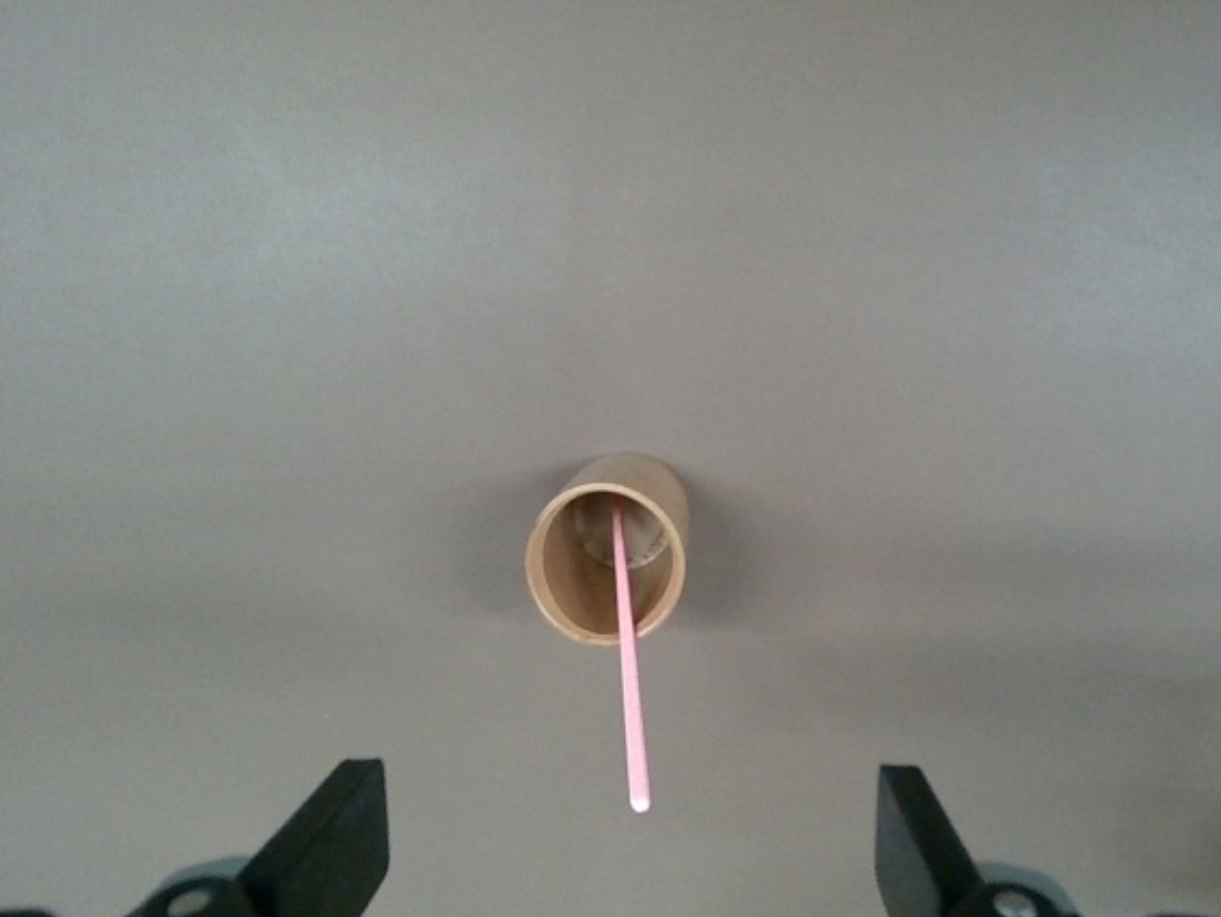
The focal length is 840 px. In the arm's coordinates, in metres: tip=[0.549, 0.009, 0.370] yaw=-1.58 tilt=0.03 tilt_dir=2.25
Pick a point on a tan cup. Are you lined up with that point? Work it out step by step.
Tan cup: at (572, 538)
Where the gripper would land: (681, 523)
Gap right in the image ≈ -0.068 m
Gap up in the image ≈ -0.022 m
Image right, in the arm's axes = (cos(yaw), sin(yaw)) = (cos(-1.58), sin(-1.58)) = (-0.009, -1.000)
Image up, in the arm's axes = (-sin(yaw), cos(yaw)) = (1.000, -0.009)
Move = gap right × image right + gap up × image up = -0.068 × (-0.009, -1.000) + (-0.022) × (1.000, -0.009) = (-0.021, 0.068) m
Goal = tip + move = (0.549, 0.009) + (-0.021, 0.068) = (0.528, 0.077) m
Length of the move = √((-0.021)² + 0.068²) = 0.071 m
Lined up (within 0.02 m)? 0.071 ≥ 0.02, so no
